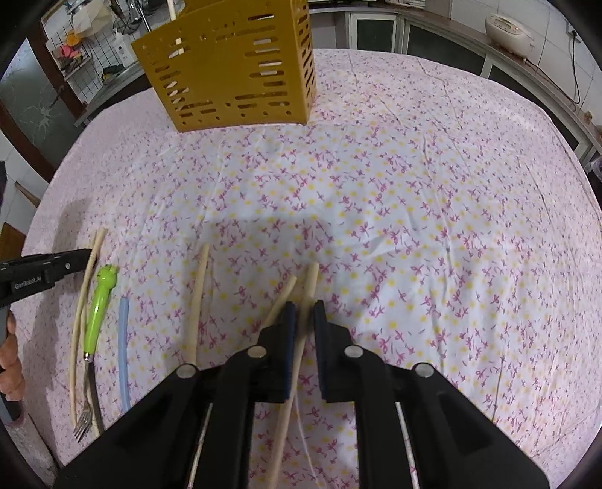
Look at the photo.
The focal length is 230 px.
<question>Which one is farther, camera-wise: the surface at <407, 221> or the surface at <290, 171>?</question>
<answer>the surface at <290, 171></answer>
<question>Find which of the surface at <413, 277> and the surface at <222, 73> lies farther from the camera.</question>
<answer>the surface at <222, 73></answer>
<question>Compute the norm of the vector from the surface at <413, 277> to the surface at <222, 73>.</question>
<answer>about 213 mm</answer>
